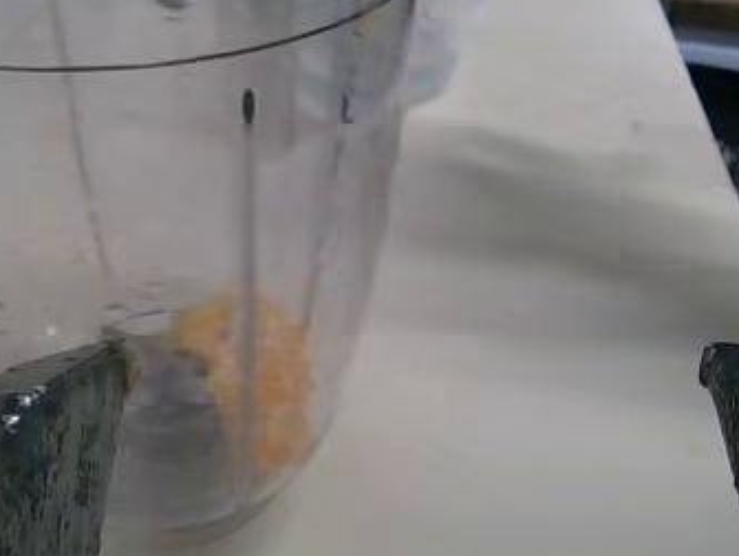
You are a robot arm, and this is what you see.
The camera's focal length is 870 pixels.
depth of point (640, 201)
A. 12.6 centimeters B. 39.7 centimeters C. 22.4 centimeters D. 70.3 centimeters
B.
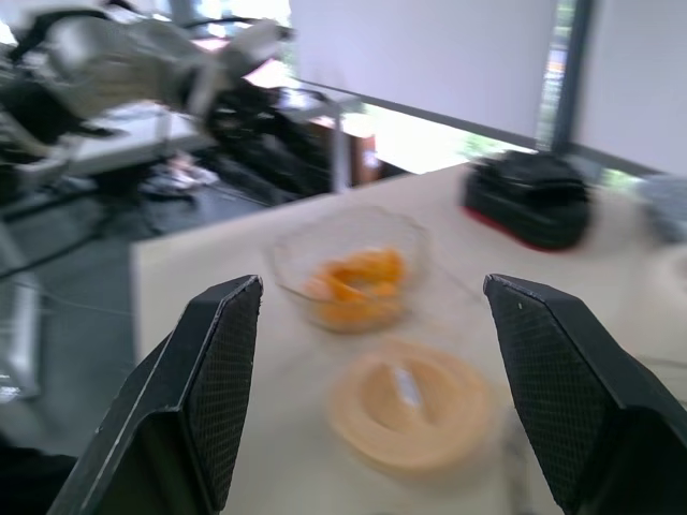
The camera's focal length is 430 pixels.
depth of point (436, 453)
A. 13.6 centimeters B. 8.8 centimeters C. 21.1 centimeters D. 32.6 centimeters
D.
